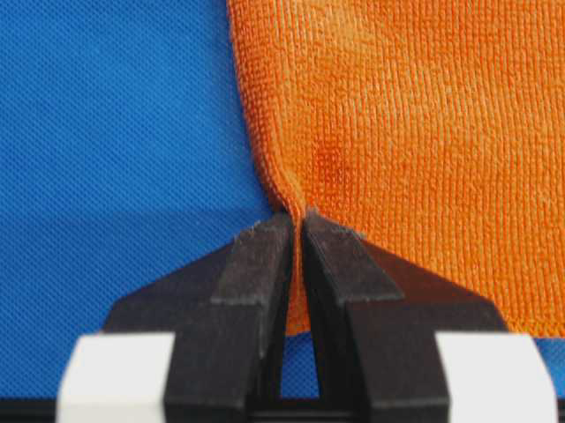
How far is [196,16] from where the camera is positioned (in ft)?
0.516

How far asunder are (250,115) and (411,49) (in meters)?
0.052

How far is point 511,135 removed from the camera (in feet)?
0.541

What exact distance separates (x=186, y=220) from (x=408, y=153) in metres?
0.067

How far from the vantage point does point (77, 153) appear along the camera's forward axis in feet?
0.516

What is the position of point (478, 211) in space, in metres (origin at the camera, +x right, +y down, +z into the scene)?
(0.061, 0.001, 0.165)

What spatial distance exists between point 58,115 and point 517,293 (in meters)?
0.142

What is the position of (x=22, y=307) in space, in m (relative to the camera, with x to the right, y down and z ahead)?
(-0.070, 0.028, 0.157)

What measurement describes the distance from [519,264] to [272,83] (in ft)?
0.294

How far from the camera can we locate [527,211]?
164 mm

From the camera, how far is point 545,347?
15.6 cm

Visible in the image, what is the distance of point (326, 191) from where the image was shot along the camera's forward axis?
6.55 inches

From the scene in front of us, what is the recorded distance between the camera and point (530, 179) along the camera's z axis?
16.4 centimetres

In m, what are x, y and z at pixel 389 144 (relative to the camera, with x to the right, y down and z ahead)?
(0.034, -0.019, 0.165)

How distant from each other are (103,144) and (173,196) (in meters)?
0.024

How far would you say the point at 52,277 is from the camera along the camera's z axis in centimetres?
15.7

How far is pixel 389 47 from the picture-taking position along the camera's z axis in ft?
0.548

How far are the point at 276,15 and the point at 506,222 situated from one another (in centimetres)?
9.0
